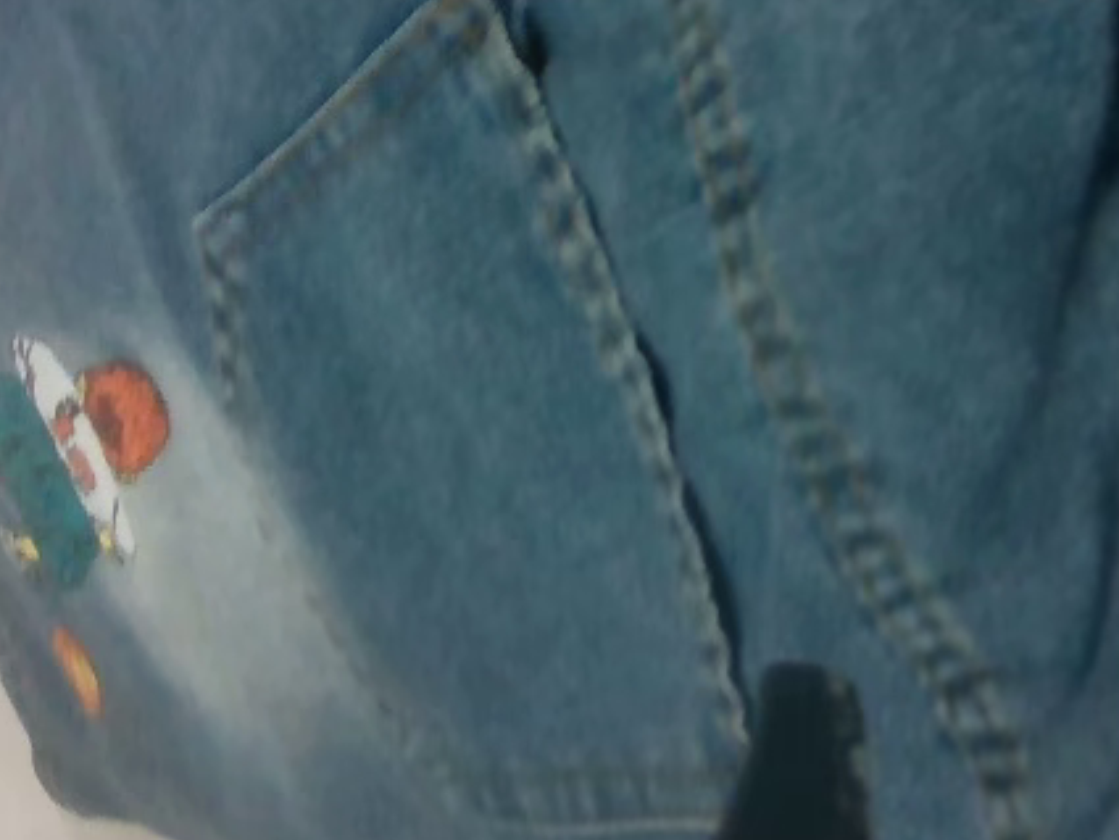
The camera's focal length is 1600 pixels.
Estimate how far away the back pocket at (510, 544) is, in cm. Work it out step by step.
Real span ≈ 13.0 cm
Edges: (322, 108), (630, 821)
Span in the image = √((630 - 322)² + (821 - 108)²) = 777 px
Depth = focal length · real span / span in the image = 1600 · 13.0 / 777 = 26.8 cm
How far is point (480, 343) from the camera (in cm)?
25.2
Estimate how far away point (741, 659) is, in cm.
23.2
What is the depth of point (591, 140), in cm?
21.3
